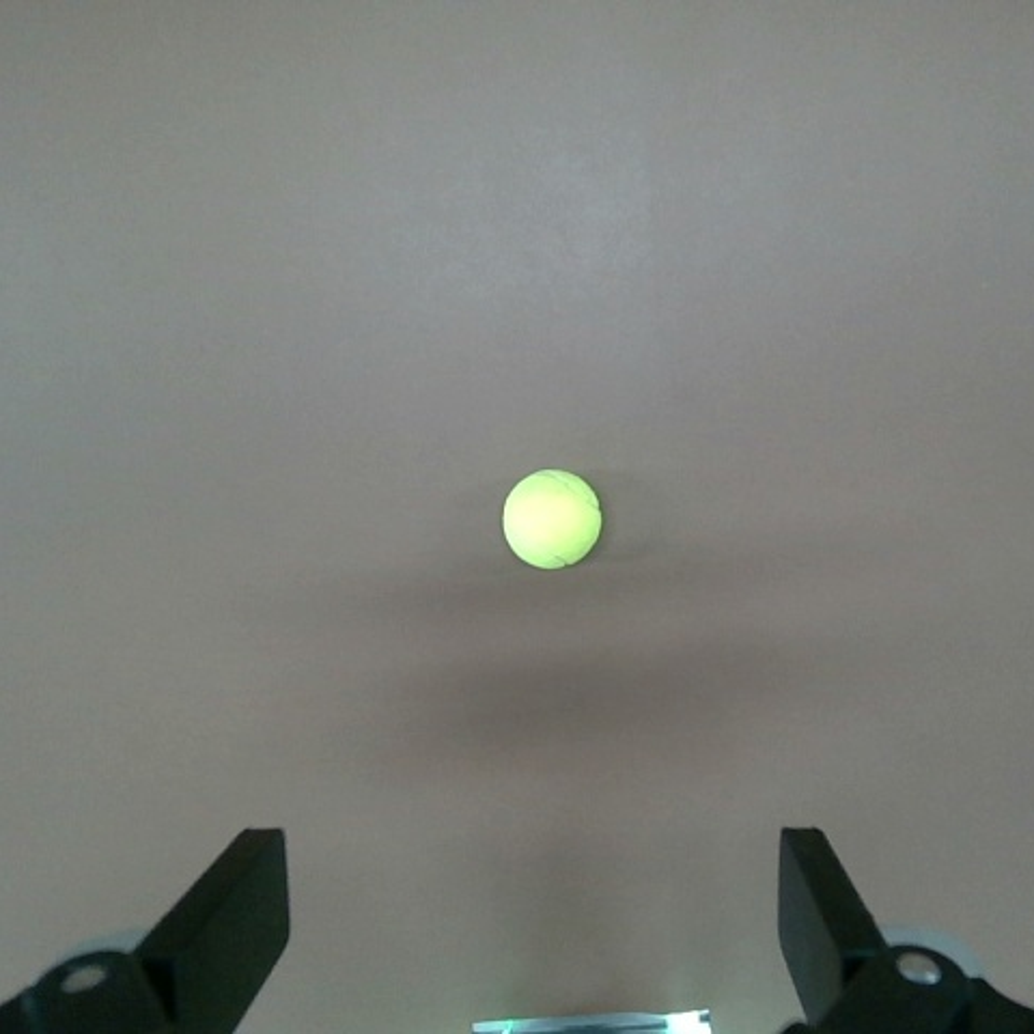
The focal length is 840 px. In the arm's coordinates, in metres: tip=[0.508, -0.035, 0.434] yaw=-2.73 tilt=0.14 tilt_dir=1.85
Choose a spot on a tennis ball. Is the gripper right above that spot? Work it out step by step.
Tennis ball: at (550, 522)
Going straight down, the gripper lands at: (584, 485)
Gap right in the picture ≈ -0.022 m
Gap up in the picture ≈ -0.020 m
Picture right, in the arm's axes = (cos(yaw), sin(yaw)) = (cos(-2.73), sin(-2.73)) = (-0.916, -0.400)
Picture up, in the arm's axes = (-sin(yaw), cos(yaw)) = (0.400, -0.916)
Move = gap right · picture right + gap up · picture up = -0.022 · (-0.916, -0.400) + (-0.020) · (0.400, -0.916) = (0.012, 0.027) m
Goal = tip + move = (0.508, -0.035) + (0.012, 0.027) = (0.520, -0.008) m
Length of the move = √(0.012² + 0.027²) = 0.030 m
Lined up (within 0.02 m)? 0.030 ≥ 0.02, so no
